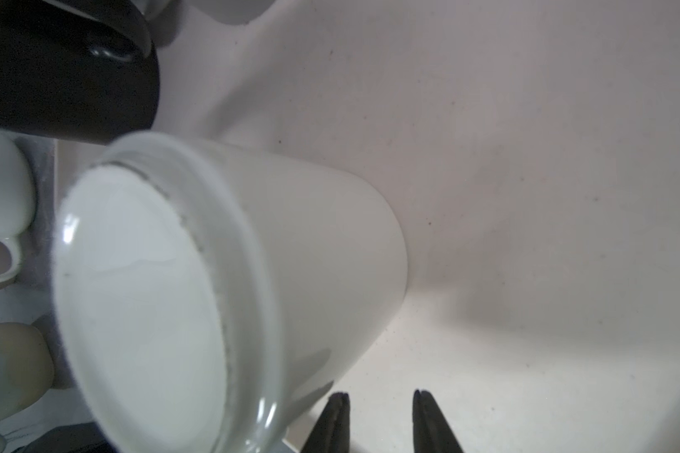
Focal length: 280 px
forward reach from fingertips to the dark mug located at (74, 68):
10.3 cm
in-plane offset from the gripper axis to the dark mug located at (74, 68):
Left 15.2 cm, up 10.0 cm
